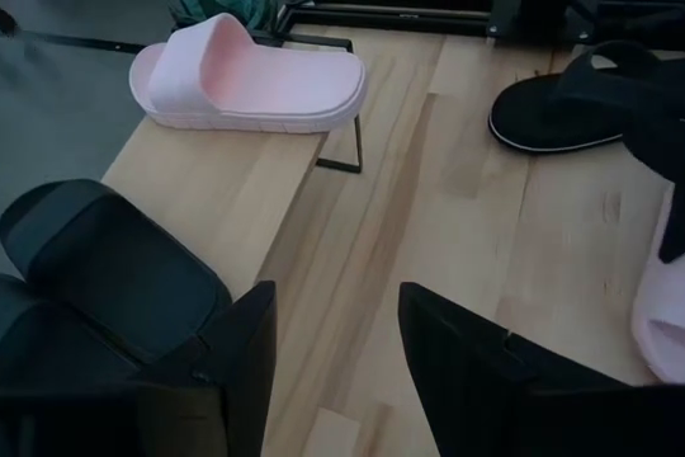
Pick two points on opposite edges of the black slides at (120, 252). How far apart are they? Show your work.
Actual span ≈ 8.3 cm
Endpoints: (76, 309), (147, 218)
Span in pixels = √((147 − 76)² + (309 − 218)²) = 115 px
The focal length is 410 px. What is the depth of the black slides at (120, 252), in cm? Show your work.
Depth = focal length × actual span / span in pixels = 410 × 8.3 / 115 = 29.6 cm
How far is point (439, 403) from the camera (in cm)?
8.3
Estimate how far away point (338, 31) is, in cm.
65.0
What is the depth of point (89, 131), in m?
1.97
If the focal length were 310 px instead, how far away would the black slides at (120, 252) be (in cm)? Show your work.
Depth = focal length × actual span / span in pixels = 310 × 8.3 / 115 = 22.4 cm
